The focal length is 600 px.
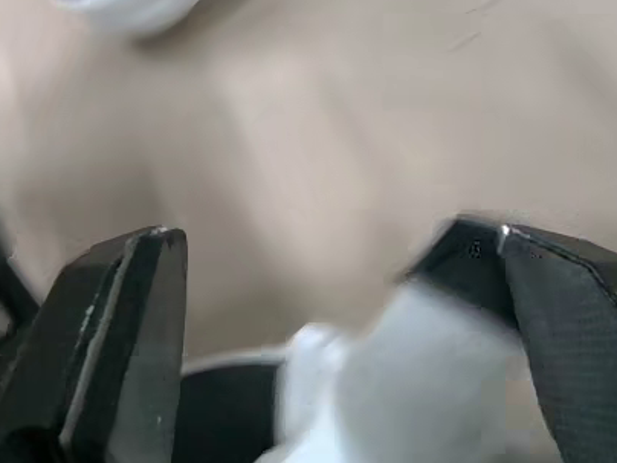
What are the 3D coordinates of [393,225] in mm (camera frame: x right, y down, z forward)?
(18, -1, 130)

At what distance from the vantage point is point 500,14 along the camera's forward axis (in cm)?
13.5

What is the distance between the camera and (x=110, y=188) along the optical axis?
6.88 inches

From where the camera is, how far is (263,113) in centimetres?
15.8

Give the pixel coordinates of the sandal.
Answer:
[222, 448]

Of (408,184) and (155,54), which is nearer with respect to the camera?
(408,184)

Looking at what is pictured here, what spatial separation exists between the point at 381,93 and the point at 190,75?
6.1 centimetres

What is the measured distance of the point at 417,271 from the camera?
0.107 meters

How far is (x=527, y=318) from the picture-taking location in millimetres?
92

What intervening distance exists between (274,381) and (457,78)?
77 mm

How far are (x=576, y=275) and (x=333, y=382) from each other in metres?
0.045

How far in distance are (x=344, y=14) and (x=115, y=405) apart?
0.123m

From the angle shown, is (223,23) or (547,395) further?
(223,23)

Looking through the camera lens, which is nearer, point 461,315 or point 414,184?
point 461,315

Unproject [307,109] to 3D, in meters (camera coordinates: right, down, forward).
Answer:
(-0.001, -0.031, 0.152)

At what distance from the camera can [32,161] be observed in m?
0.192

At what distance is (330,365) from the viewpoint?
4.33 inches

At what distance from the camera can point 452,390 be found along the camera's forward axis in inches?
3.93
